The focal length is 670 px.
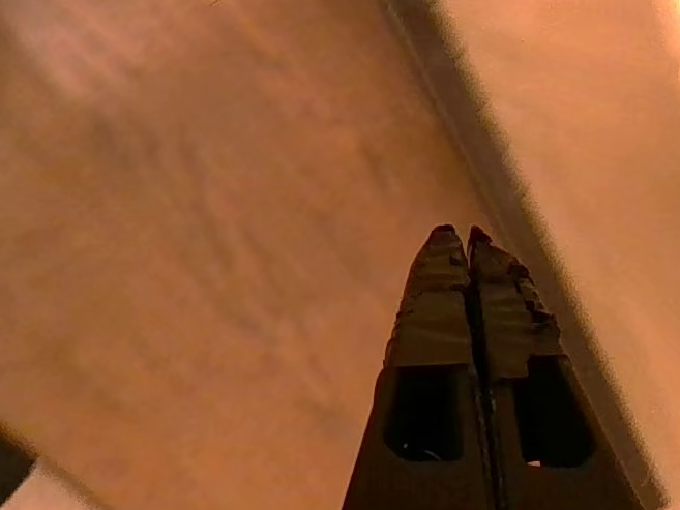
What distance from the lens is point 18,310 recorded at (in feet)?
1.910

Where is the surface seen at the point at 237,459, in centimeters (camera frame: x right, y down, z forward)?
(-10.3, 20.6, 67.5)

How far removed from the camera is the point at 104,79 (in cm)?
51.8

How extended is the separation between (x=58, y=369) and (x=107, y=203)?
16.4 centimetres

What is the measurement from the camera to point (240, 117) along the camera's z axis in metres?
0.543

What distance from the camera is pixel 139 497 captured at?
26.49 inches

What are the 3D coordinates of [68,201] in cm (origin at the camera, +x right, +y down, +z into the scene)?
(-21.3, -4.2, 55.2)

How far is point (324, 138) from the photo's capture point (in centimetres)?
55.9

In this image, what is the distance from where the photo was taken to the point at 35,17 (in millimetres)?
496

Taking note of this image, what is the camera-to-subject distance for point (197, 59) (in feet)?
1.711

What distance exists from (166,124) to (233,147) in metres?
0.053

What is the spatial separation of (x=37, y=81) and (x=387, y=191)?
28.0 cm

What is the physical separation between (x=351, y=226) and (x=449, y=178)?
0.097m

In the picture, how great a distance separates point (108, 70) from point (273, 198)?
15.5 cm

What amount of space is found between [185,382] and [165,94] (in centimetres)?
26.1

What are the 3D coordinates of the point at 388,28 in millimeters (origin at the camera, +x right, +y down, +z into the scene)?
(39, -178, 533)

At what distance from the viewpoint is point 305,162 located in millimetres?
565

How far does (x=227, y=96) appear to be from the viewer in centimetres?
53.5
